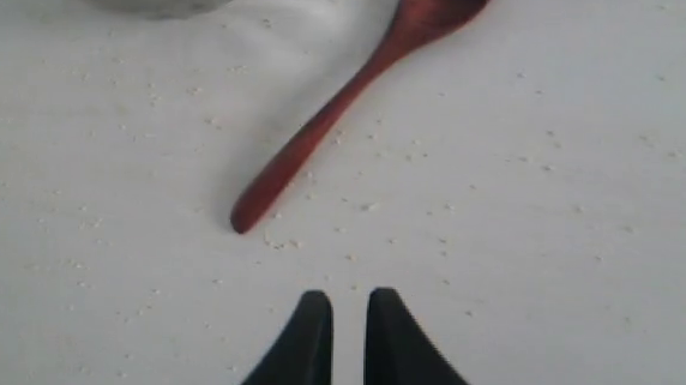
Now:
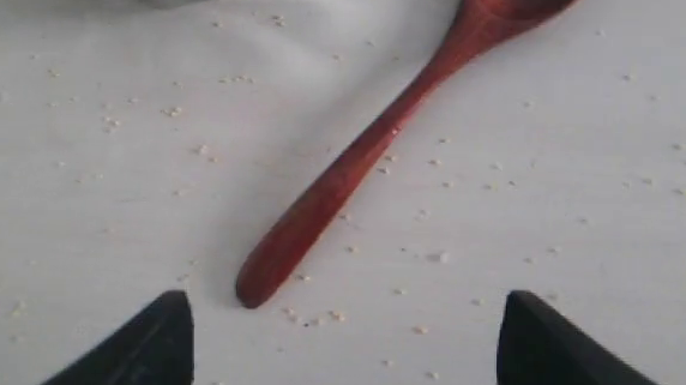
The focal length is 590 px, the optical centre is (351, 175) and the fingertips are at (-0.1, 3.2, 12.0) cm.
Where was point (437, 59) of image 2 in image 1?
[374, 57]
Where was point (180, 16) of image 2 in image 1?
[199, 20]
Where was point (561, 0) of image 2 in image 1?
[468, 12]
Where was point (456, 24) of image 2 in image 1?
[390, 29]
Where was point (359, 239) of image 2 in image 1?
[315, 190]
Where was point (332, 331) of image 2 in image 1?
[292, 253]
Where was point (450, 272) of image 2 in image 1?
[375, 219]
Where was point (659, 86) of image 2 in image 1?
[544, 84]
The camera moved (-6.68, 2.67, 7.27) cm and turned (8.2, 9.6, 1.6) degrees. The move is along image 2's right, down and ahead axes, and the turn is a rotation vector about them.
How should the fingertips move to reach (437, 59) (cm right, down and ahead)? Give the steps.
In image 1: (374, 57)
Lens distortion: small
Without the rotation = (374, 57) rotated by (-8.2, -9.6, -1.6) degrees = (273, 143)
Shift in x = 273 - 437 = -164 px
Pixels from centre = 273 - 351 = -78 px
Depth = (focal length · move right - pixels from centre · move ahead) / shift = (590 · (-6.68) - (-78) · 7.27) / (-164) = (-3941.2 - (-567.06)) / (-164) = -3374.14 / (-164) = 20.6 cm
Right of the camera = (x - centre x) · depth / focal length = (437 - 351) · 20.6 / 590 = 3.0 cm
Down from the camera = (y - centre y) · depth / focal length = (59 - 175) · 20.6 / 590 = -4.1 cm
From the fingertips = (right, down, depth) - fingertips = (3.0, -4.1, 20.6) - (-0.1, 3.2, 12.0) = (3.1, -7.3, 8.6) cm
If I closed now, would that point be between the fingertips? no
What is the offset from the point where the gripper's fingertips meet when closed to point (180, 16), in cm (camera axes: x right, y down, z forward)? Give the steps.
In image 1: (199, 20)
Lens distortion: small
Without the rotation = (199, 20) rotated by (-8.2, -9.6, -1.6) degrees = (90, 107)
Shift in y = 107 - 16 = 91 px
Pixels from centre = 107 - 175 = -68 px
Depth = (focal length · move down - pixels from centre · move ahead) / shift = (590 · 2.67 - (-68) · 7.27) / 91 = (1575.3 - (-494.36)) / 91 = 2069.66 / 91 = 22.7 cm
Right of the camera = (x - centre x) · depth / focal length = (180 - 351) · 22.7 / 590 = -6.6 cm
Down from the camera = (y - centre y) · depth / focal length = (16 - 175) · 22.7 / 590 = -6.1 cm
From the fingertips = (right, down, depth) - fingertips = (-6.6, -6.1, 22.7) - (-0.1, 3.2, 12.0) = (-6.5, -9.3, 10.7) cm
If I closed now, would that point be between the fingertips? no
